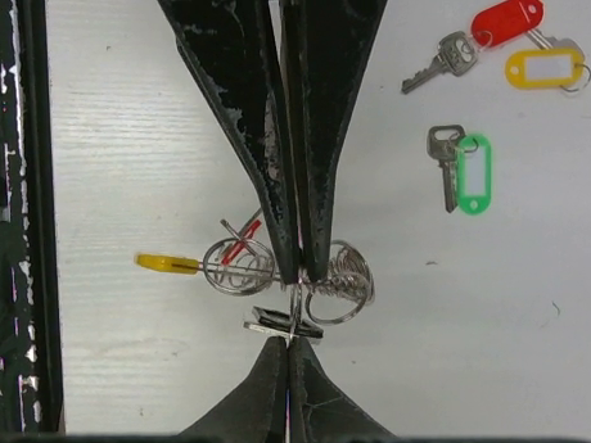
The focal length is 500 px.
> If the camera pans right, does the green-tagged key at 473,162 leave the frame earlier or later than whatever is at the centre right now?
[a] later
[b] earlier
a
> If this photo were flipped top-to-bottom, on which side would the yellow tag at 550,68 appear, right or left?
[a] left
[b] right
b
